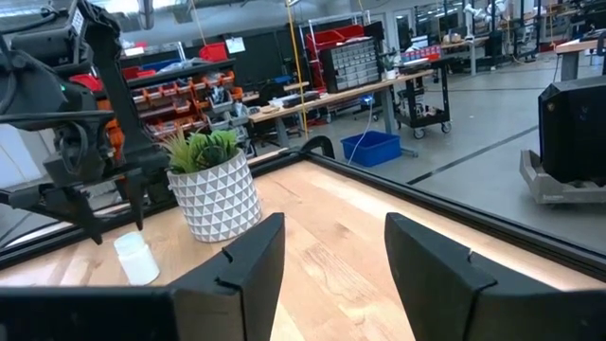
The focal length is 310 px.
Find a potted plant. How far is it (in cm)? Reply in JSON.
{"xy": [209, 171], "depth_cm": 46.0}
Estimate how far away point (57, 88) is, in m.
0.32
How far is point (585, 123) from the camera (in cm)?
147.1
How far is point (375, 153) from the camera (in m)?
2.79
